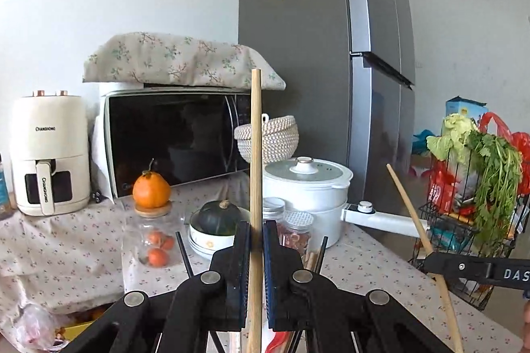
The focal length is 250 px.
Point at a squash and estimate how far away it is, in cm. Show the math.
Position in the image: (218, 217)
Edges: (194, 217), (242, 217)
Span in pixels = 242 - 194 = 48 px
Actual span ≈ 10.7 cm
Depth = focal length * actual span / span in pixels = 250 * 10.7 / 48 = 55.7 cm
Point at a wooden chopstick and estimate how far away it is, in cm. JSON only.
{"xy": [445, 294], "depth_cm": 10.4}
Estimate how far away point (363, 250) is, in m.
0.54
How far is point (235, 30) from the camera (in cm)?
103.2
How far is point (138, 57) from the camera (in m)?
0.47
